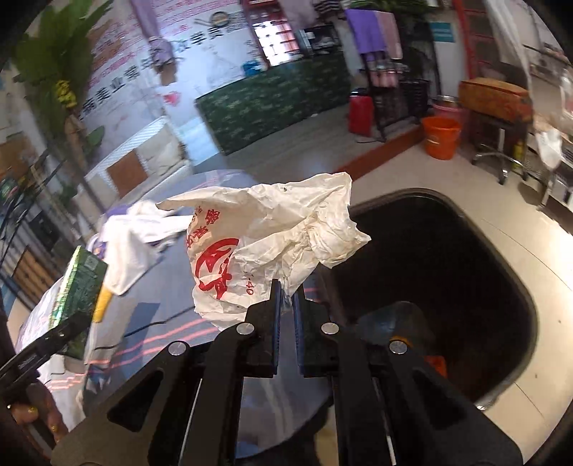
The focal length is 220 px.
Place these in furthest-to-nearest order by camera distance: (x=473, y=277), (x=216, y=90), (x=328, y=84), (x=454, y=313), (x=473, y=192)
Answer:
(x=328, y=84) → (x=216, y=90) → (x=473, y=192) → (x=454, y=313) → (x=473, y=277)

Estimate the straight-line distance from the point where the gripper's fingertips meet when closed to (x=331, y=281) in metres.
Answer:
0.117

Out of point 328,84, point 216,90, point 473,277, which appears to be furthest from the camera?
point 328,84

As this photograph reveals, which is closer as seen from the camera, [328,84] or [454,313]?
[454,313]

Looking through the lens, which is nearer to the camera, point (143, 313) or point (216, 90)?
point (143, 313)

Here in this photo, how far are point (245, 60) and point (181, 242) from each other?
2779 mm

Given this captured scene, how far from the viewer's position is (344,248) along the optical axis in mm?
132

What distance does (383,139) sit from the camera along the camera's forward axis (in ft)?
4.583

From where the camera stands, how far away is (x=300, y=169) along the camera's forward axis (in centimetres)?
146.0

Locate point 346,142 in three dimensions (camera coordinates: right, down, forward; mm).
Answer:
(446, -691, 1554)

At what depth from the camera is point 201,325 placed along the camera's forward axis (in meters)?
0.188

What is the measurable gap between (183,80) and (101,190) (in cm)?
154.5

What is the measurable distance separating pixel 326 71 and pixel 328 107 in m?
0.491

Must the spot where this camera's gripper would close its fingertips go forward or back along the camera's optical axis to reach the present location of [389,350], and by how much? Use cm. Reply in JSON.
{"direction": "back", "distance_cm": 6.9}

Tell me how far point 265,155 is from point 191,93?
1357mm

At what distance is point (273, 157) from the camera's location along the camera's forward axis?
177.4 centimetres

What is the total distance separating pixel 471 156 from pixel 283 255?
1815mm

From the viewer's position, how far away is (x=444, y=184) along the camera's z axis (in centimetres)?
107.3

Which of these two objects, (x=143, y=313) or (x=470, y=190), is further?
(x=470, y=190)

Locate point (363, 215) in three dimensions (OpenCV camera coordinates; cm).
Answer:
(10.8, -2.4, 30.6)

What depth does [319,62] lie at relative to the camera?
80.62 inches

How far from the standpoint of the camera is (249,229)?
144 mm

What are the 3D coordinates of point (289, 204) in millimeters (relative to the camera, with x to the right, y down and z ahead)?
(1, -18, 144)

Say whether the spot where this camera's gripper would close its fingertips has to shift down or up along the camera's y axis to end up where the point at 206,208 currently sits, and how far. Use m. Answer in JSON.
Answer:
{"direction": "up", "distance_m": 0.053}

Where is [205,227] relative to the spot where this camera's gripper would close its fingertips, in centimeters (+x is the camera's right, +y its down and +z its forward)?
(-6.0, -4.0, 2.0)

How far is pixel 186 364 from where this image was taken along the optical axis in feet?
0.188

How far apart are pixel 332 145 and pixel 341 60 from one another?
162.0cm
